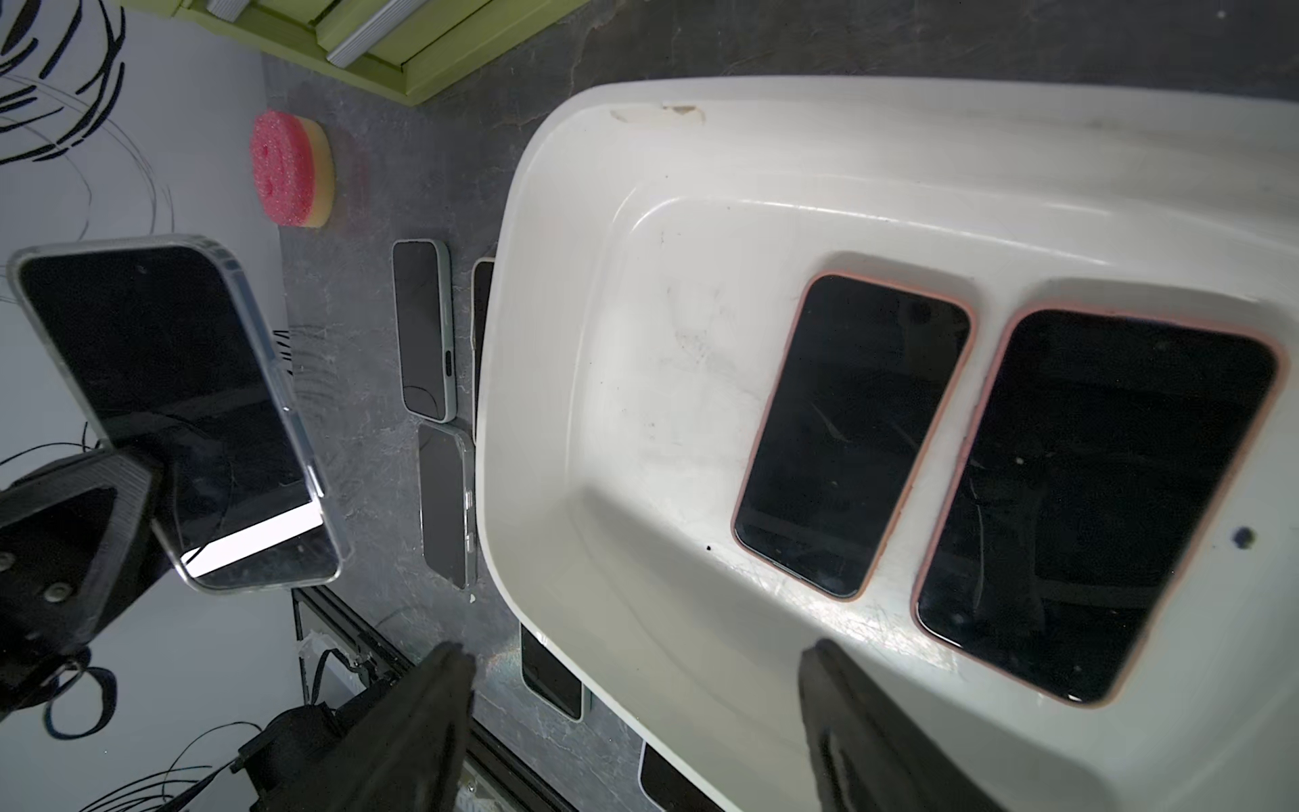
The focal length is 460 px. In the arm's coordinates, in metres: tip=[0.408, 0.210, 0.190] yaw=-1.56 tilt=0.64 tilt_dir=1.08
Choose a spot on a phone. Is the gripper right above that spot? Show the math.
Phone: pixel (421, 258)
Going straight down, the gripper lands at: (817, 461)
Error right in the picture ≈ -0.333 m
Error up in the picture ≈ 0.114 m
Picture right, in the arm's axes = (cos(yaw), sin(yaw)) = (cos(-1.56), sin(-1.56)) = (0.011, -1.000)
Picture up, in the arm's axes = (-sin(yaw), cos(yaw)) = (1.000, 0.011)
Move = error right · picture right + error up · picture up = -0.333 · (0.011, -1.000) + 0.114 · (1.000, 0.011) = (0.110, 0.334) m
Target = tip + move = (0.408, 0.210) + (0.110, 0.334) = (0.518, 0.544) m
Distance to move = √(0.110² + 0.334²) = 0.352 m
Lined up (within 0.02 m)? 0.352 ≥ 0.02, so no
